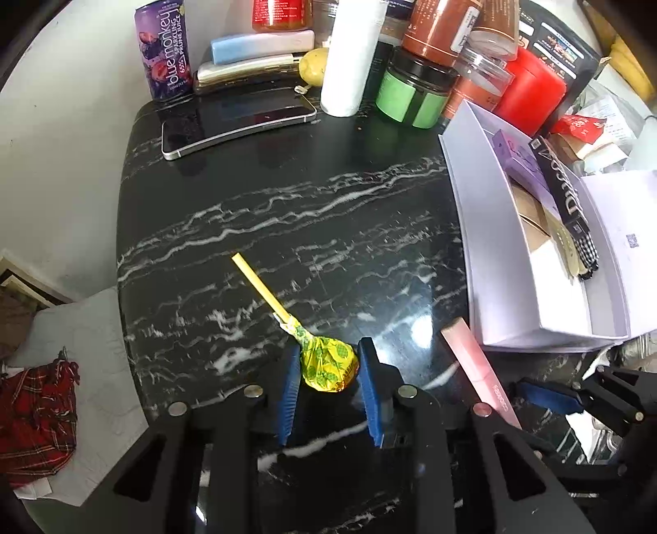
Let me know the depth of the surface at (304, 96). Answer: About 21.3 cm from the camera.
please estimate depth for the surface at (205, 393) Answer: I'd estimate 11.2 cm.
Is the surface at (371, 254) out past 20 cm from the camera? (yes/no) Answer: no
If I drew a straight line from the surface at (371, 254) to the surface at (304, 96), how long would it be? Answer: 19.0 cm
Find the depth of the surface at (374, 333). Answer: Looks like 13.8 cm.
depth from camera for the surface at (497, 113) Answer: 22.0 cm from the camera.
